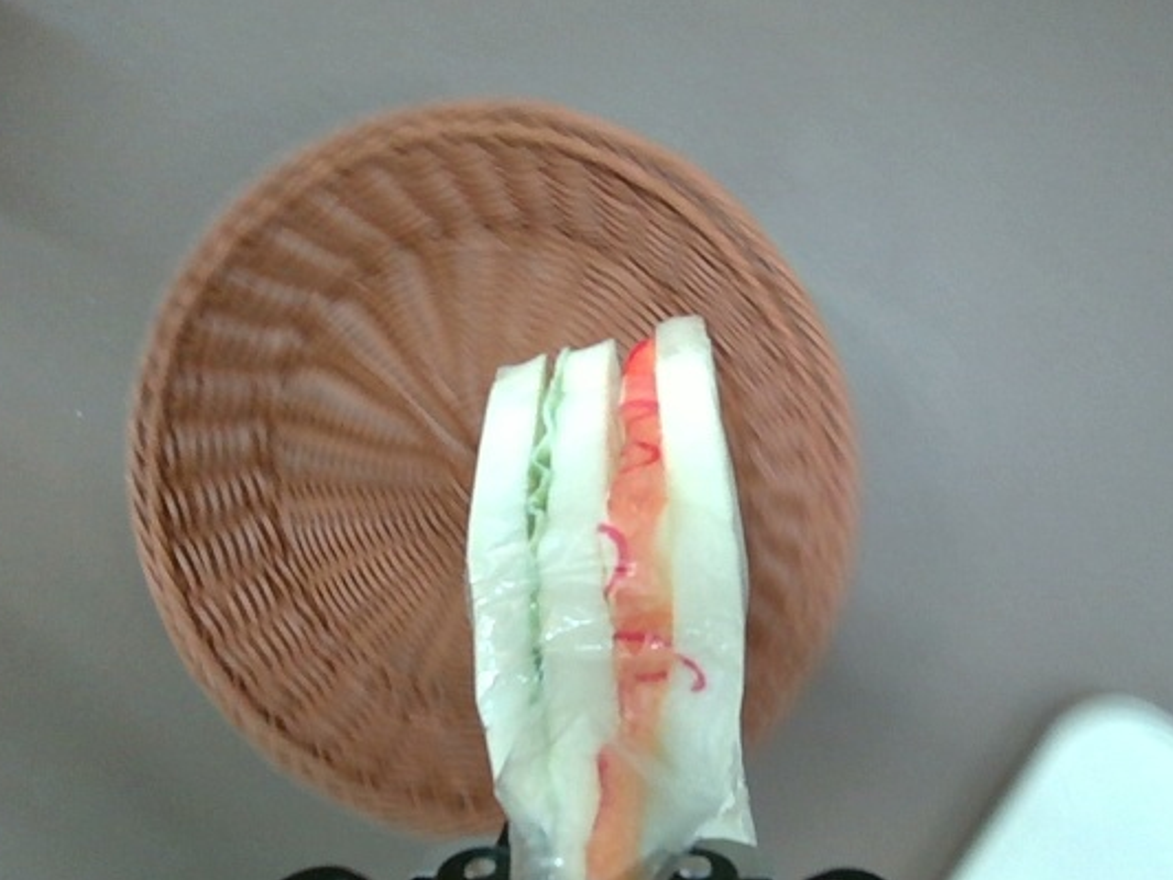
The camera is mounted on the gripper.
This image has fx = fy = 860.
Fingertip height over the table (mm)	227
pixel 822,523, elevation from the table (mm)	56
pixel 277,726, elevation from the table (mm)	48
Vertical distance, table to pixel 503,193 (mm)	30
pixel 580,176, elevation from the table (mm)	44
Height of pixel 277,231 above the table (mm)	45
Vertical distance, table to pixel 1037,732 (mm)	0
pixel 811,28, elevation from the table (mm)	0
